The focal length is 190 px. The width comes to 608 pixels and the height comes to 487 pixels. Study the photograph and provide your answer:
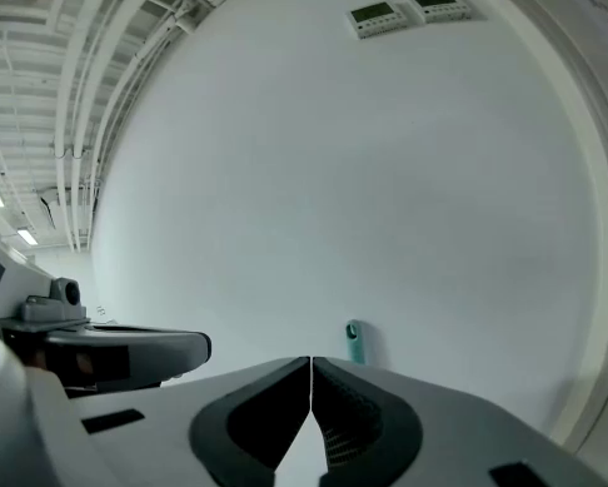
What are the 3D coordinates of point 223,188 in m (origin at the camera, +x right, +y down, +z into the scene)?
(-0.163, -0.112, 0.366)

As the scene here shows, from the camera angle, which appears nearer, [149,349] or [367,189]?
[149,349]

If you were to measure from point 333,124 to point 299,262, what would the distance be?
20.8cm

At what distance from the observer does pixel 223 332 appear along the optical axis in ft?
1.249

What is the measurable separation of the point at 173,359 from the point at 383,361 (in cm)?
24.3

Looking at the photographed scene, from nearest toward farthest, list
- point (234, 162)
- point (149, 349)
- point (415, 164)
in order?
point (149, 349)
point (415, 164)
point (234, 162)

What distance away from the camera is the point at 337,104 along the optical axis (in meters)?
0.244

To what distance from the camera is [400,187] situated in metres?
0.208

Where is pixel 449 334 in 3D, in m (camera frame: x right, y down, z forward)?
(0.177, 0.109, 0.177)

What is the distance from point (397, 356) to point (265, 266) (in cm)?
24.1

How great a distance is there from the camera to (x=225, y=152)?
1.190 ft

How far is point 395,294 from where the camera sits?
212mm

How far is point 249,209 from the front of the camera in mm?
330

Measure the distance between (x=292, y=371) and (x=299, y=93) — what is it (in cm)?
36.9

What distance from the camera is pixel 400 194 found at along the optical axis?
20.8 cm

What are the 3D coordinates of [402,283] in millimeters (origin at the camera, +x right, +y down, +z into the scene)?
(119, 48, 208)

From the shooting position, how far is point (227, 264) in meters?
0.363

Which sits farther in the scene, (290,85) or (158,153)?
(158,153)

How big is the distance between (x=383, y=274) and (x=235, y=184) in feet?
0.988

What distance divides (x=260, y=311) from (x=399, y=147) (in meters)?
0.331

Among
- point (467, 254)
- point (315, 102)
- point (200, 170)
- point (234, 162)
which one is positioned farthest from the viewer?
point (200, 170)

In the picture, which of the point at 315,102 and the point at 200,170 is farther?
the point at 200,170

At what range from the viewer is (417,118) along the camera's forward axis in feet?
0.631
